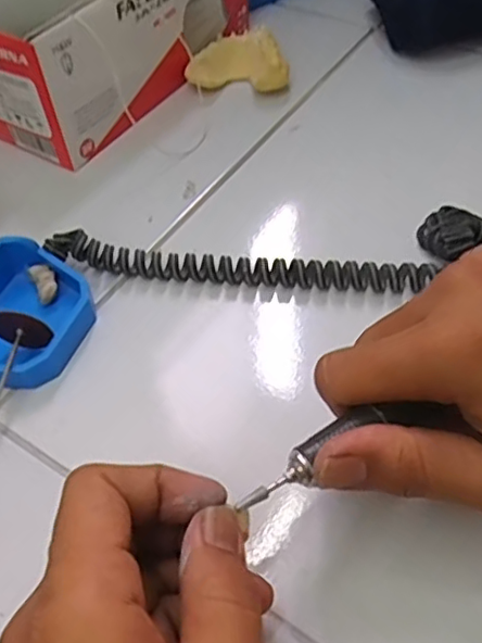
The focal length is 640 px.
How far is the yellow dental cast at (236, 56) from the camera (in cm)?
44.2
